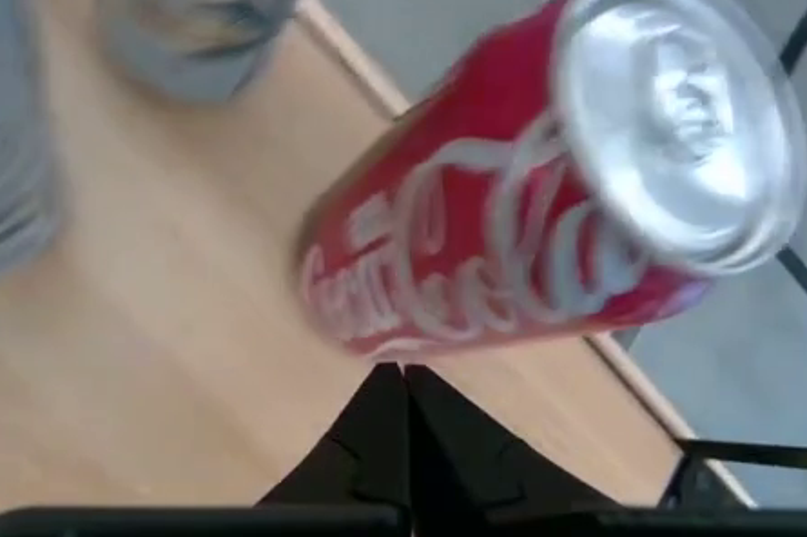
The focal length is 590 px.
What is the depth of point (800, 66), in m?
1.87
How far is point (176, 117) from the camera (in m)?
0.19
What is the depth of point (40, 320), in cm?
16.1
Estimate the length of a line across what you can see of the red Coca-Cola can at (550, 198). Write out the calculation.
True span ≈ 5.7 cm
Endpoints: (466, 52), (623, 326)
Span in pixels = √((623 - 466)² + (326 - 52)²) = 316 px
